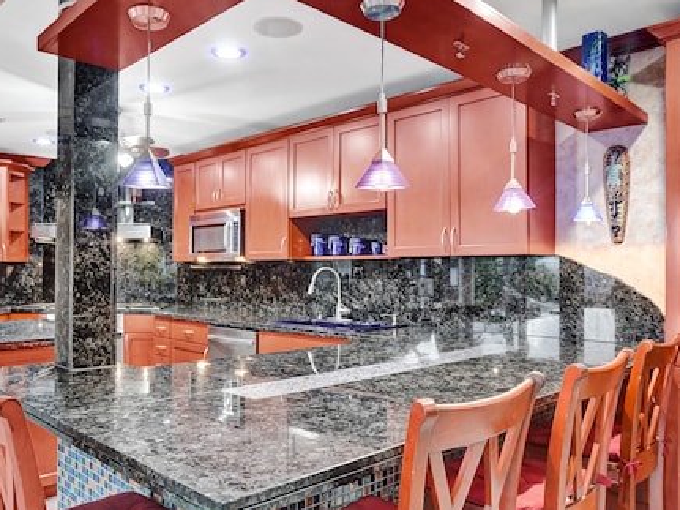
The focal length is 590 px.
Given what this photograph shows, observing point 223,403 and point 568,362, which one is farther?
point 568,362

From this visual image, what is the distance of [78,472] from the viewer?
1867 mm

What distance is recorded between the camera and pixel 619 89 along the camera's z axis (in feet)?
10.2

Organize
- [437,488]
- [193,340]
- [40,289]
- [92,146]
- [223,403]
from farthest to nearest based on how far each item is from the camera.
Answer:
[40,289], [193,340], [92,146], [223,403], [437,488]

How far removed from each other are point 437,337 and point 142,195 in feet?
13.2

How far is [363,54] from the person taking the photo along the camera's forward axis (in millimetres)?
3181

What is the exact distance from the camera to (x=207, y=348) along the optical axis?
4501 mm

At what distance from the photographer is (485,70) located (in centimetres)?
225

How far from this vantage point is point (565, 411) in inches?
54.3

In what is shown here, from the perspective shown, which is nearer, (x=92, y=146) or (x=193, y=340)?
(x=92, y=146)

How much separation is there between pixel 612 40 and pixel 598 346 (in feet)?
4.96

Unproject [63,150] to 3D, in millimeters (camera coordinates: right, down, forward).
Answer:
(-995, -374, 2053)

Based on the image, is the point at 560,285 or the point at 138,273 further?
the point at 138,273

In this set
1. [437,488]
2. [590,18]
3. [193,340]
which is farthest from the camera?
[193,340]

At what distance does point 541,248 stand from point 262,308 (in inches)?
104

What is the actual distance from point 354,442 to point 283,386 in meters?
0.62

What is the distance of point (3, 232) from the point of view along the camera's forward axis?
5.29m

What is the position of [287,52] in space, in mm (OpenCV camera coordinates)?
(-282, -1075, 3129)

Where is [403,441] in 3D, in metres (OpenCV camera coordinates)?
(0.13, 0.39, 1.24)

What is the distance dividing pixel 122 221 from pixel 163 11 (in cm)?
455

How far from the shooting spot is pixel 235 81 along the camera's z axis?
356 cm

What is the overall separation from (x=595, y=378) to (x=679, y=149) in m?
1.61

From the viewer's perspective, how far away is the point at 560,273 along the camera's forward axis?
3292 millimetres
